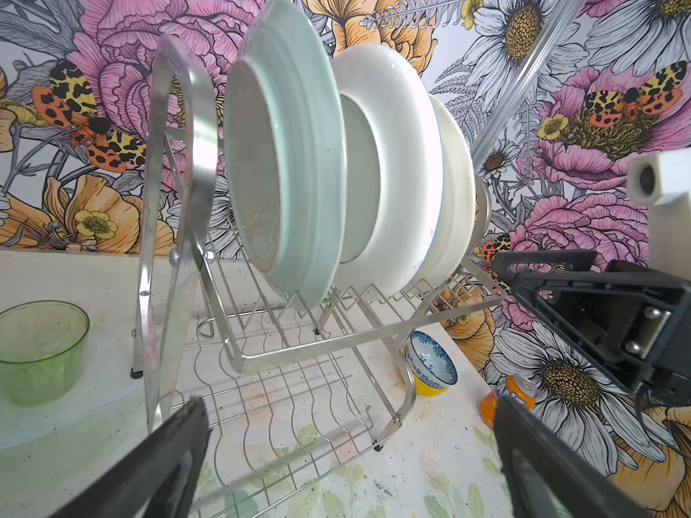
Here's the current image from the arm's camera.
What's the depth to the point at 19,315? 34.4 centimeters
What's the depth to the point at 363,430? 50.2 centimeters
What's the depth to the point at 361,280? 24.4 centimeters
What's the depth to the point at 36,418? 34.8 centimeters
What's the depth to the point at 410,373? 43.3 centimeters
